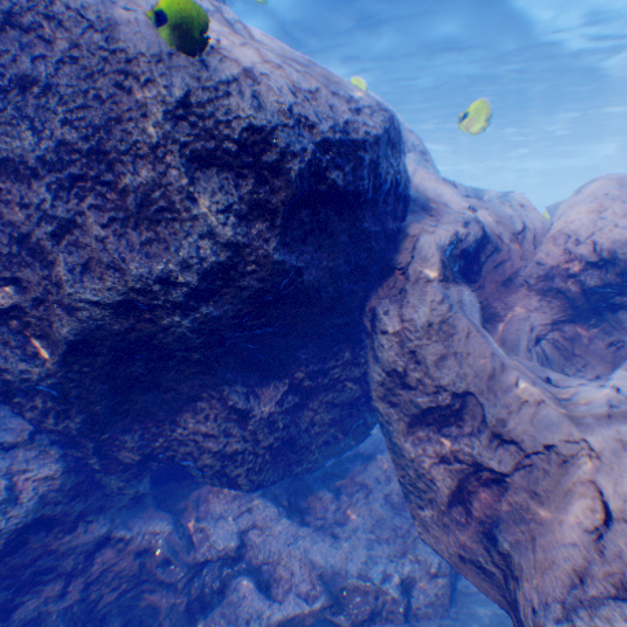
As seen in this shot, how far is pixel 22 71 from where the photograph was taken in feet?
11.5

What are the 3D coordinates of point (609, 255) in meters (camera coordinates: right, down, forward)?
(3.75, -0.75, 5.81)

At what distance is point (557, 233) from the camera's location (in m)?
6.14

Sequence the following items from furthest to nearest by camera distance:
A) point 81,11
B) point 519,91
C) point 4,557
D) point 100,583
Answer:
point 519,91
point 100,583
point 4,557
point 81,11

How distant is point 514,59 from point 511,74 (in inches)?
67.8

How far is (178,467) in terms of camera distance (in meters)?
6.67

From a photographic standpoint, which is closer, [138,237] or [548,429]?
[138,237]

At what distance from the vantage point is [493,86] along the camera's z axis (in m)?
20.9

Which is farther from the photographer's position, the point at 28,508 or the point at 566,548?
the point at 28,508

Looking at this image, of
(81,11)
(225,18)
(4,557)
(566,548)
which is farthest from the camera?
(4,557)

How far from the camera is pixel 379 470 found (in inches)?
306

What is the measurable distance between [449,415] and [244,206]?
10.7 ft

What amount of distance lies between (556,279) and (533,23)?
43.4ft

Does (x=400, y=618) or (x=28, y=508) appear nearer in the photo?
(x=28, y=508)

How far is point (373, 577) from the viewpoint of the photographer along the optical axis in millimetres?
6061

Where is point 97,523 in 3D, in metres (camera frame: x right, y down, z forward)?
(-2.87, 2.78, 5.70)

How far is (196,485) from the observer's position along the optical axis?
22.4 feet

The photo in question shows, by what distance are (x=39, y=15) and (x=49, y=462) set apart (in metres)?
4.69

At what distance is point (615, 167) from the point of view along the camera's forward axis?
4282 centimetres

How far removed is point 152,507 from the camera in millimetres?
6521

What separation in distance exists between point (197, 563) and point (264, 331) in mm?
3793

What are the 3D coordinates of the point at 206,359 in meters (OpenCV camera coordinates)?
(-1.21, 0.51, 4.82)

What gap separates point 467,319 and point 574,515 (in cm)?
207
